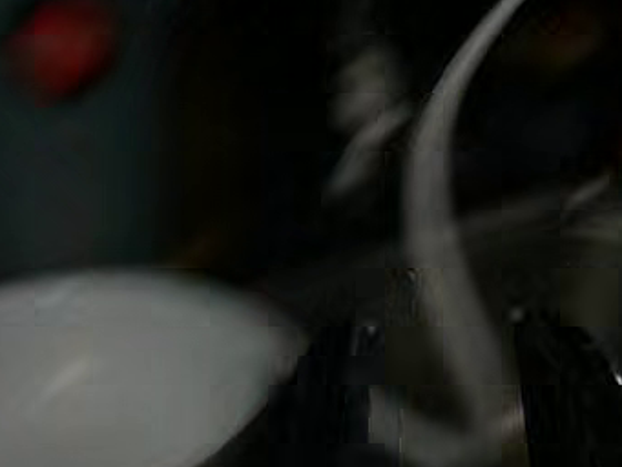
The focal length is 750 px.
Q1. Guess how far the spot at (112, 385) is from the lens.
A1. 33.2 centimeters

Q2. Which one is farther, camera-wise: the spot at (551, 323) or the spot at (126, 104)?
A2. the spot at (126, 104)

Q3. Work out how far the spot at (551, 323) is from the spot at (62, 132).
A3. 27.7 centimeters

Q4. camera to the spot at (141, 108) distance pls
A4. 35.0 centimeters

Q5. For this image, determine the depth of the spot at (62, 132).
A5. 33.2 centimeters

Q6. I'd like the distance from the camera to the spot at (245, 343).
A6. 31.2 centimeters

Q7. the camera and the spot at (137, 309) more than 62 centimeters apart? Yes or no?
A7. no

